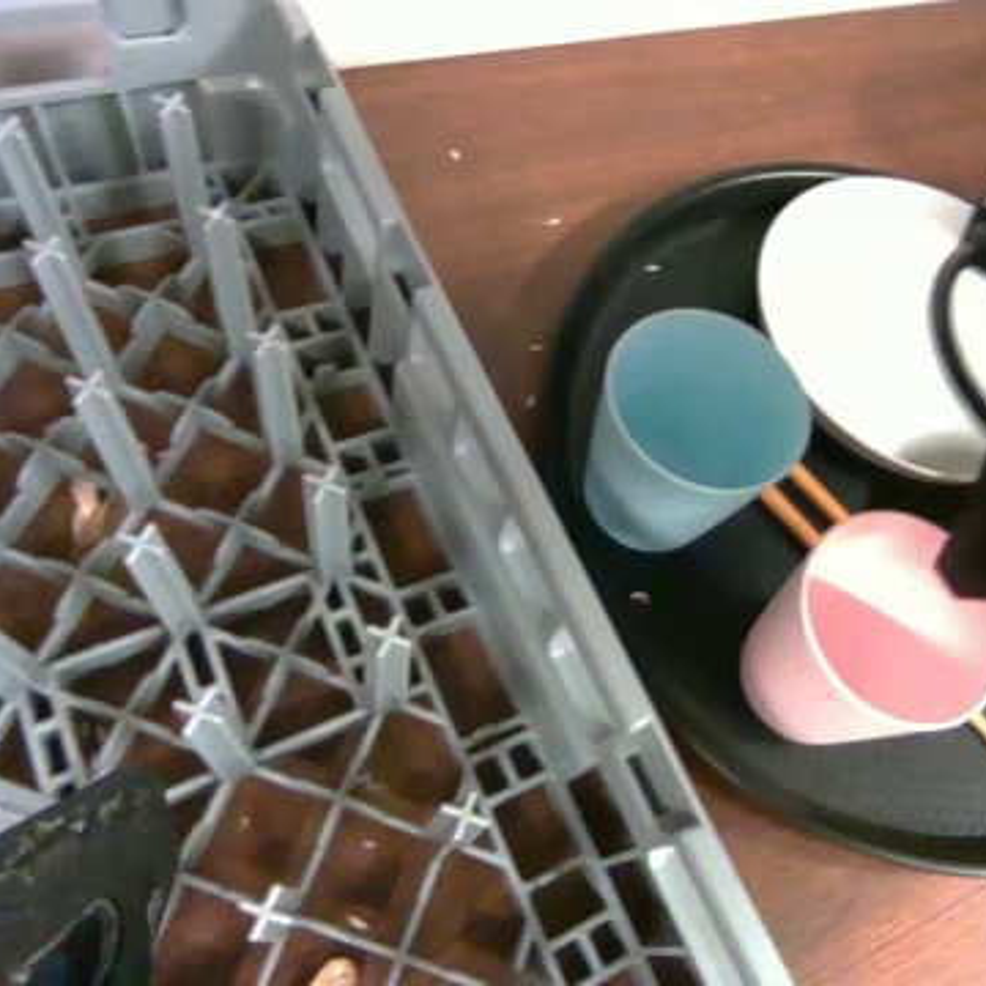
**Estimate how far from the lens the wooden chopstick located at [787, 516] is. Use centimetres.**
40.1 cm

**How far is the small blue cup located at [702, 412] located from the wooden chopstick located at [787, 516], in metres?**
0.070 m

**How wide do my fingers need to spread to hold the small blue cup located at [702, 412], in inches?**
3.6 in

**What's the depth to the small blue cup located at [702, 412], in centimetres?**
36.7 cm

